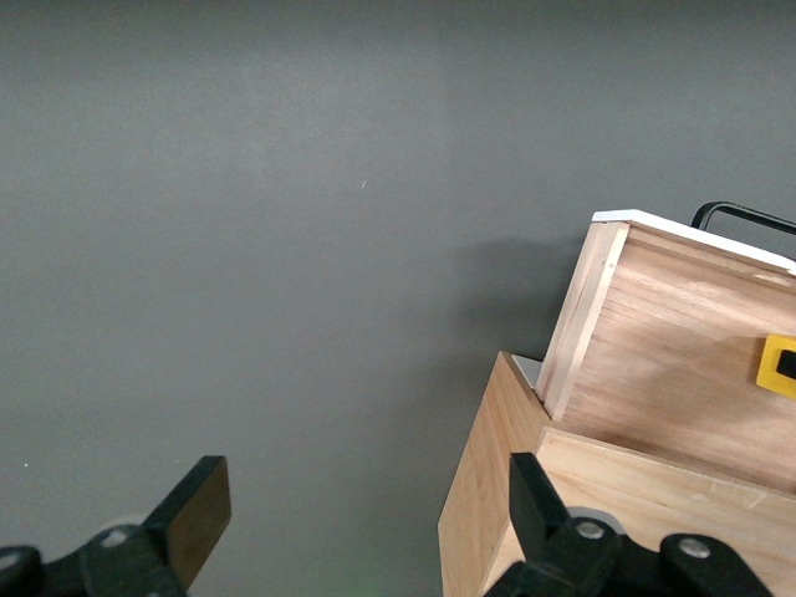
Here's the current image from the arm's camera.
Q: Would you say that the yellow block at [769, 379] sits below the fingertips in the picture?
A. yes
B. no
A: B
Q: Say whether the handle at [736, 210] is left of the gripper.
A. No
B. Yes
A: A
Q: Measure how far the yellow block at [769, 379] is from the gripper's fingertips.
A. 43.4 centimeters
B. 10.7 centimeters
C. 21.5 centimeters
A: A
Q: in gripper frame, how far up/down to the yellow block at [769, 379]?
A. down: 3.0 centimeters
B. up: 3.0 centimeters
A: A
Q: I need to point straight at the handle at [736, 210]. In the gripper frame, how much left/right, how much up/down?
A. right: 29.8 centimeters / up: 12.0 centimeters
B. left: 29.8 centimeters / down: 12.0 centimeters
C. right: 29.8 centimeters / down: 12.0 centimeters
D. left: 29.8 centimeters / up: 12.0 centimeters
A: A
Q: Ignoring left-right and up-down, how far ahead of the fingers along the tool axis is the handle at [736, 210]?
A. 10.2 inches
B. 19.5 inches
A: A
